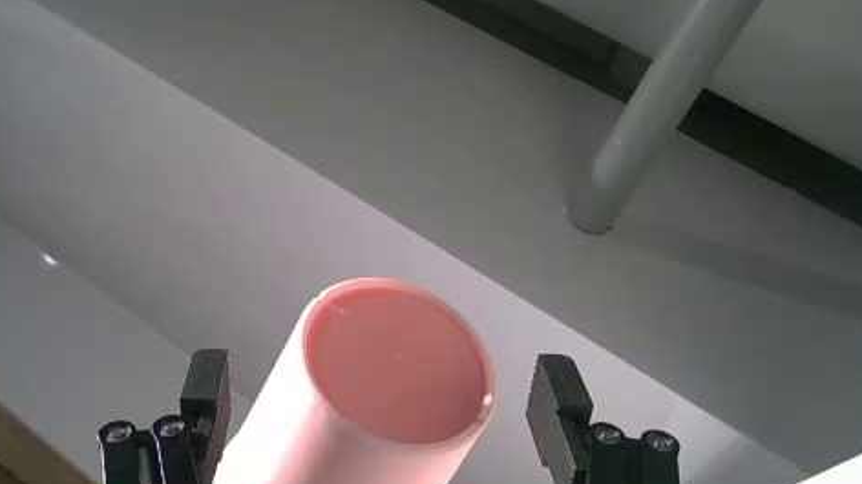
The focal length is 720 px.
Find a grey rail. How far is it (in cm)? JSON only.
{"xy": [713, 19], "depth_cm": 54.9}
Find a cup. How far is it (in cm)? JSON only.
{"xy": [367, 424], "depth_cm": 17.3}
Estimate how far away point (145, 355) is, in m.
1.140
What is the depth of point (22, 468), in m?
1.090
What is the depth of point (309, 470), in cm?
18.7
